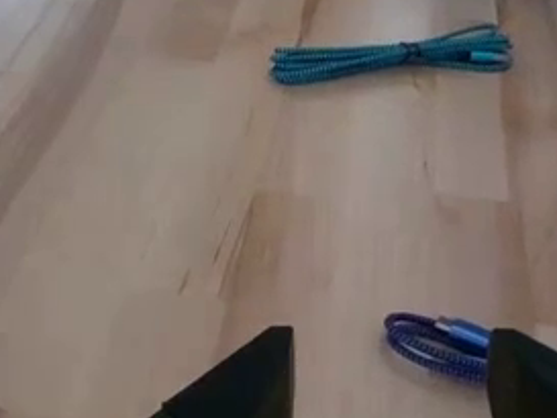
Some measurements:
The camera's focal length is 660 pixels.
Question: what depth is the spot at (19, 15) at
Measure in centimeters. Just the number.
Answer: 45.4

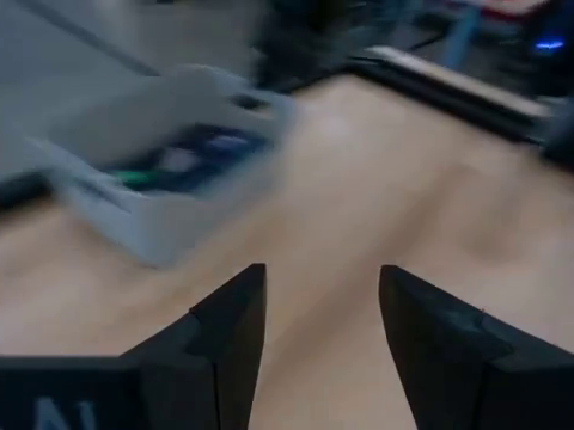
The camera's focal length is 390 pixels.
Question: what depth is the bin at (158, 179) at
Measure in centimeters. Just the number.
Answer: 35.9

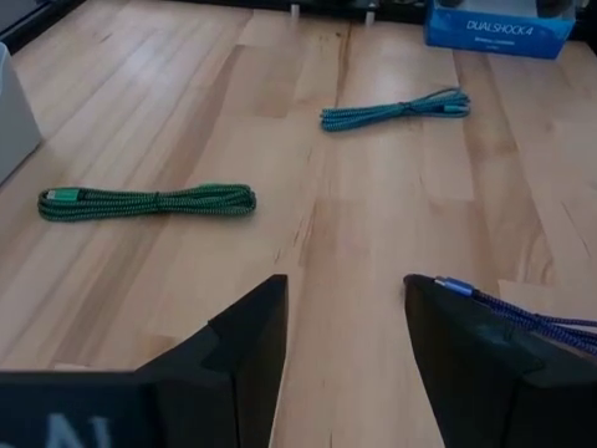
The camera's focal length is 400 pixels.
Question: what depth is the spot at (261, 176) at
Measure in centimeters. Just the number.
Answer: 35.9

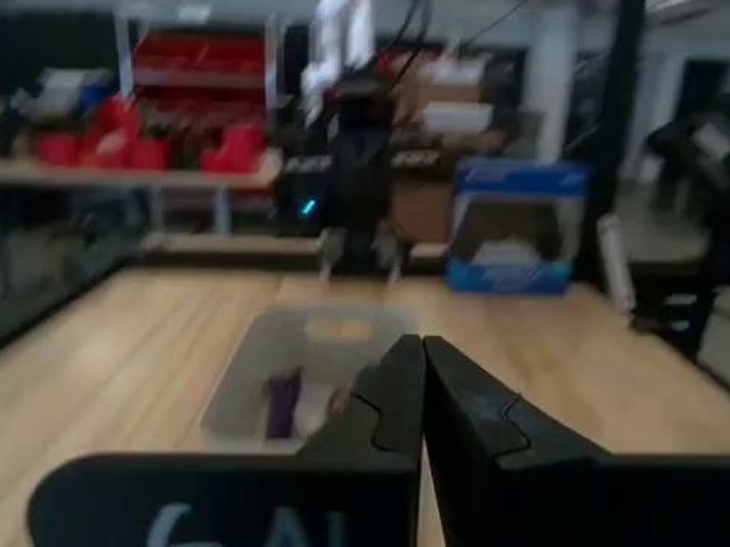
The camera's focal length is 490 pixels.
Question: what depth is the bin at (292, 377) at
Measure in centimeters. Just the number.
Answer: 44.3

